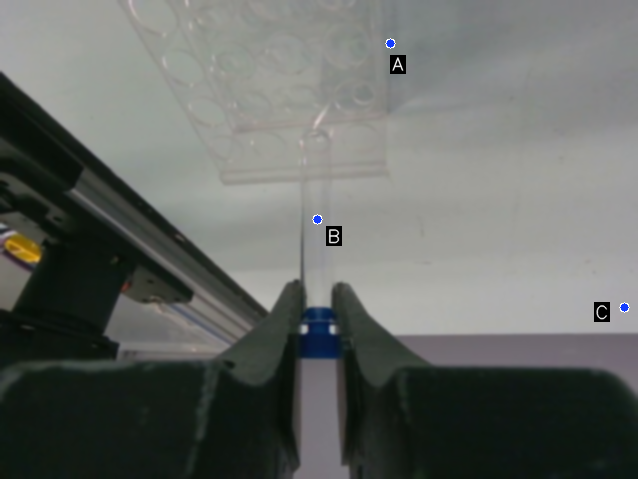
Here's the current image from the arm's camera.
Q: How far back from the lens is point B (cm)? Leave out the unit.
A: 14.4
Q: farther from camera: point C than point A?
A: yes
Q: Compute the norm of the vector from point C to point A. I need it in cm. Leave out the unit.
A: 31.4
